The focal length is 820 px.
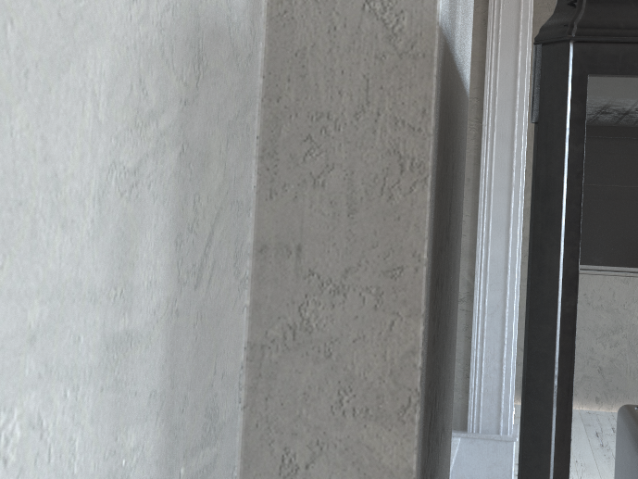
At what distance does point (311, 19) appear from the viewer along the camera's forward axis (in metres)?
0.91

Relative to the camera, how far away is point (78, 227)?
580 millimetres

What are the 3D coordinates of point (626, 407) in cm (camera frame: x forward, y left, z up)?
(76, -29, -16)

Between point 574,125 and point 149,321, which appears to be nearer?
point 149,321

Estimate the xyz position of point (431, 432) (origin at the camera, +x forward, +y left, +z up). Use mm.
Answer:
(995, -136, -234)

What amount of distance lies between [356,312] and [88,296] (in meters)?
0.36

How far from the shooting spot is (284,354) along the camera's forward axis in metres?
0.91

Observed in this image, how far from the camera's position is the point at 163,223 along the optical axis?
0.71m

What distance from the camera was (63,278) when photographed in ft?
1.86

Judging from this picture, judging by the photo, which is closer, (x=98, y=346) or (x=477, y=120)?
(x=98, y=346)

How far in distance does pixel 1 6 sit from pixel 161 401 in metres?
0.36

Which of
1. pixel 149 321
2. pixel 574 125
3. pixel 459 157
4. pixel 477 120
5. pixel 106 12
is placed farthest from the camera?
pixel 477 120

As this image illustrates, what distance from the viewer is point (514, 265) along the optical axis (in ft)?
12.4

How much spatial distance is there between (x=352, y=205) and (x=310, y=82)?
0.47ft

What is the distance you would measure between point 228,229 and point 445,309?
38 centimetres

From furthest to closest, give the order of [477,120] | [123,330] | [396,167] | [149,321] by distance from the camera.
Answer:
1. [477,120]
2. [396,167]
3. [149,321]
4. [123,330]

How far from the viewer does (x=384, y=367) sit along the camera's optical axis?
0.88m

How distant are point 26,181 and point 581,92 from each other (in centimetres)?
51

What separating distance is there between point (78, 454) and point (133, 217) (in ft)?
0.58

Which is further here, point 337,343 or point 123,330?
point 337,343

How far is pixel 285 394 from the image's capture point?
91cm

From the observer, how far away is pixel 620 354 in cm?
76

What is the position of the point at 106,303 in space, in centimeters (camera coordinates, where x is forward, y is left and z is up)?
(62, 15, -5)
